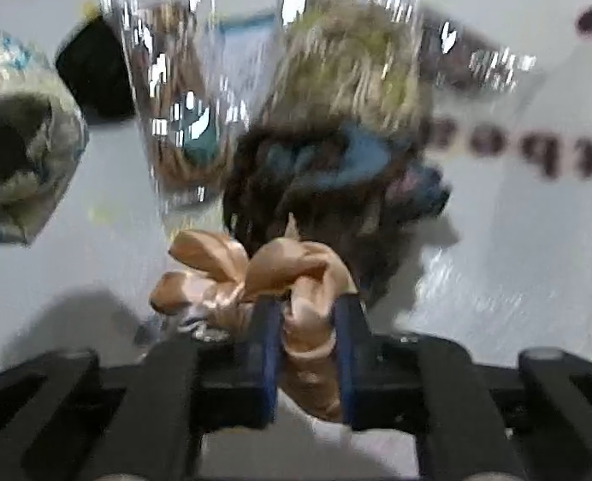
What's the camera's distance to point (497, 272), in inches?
10.6in
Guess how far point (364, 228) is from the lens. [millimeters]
247mm
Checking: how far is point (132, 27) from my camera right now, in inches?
13.5in
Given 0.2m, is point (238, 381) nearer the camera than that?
yep
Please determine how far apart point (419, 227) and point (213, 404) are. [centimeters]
21.1cm
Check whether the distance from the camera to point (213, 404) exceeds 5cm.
yep
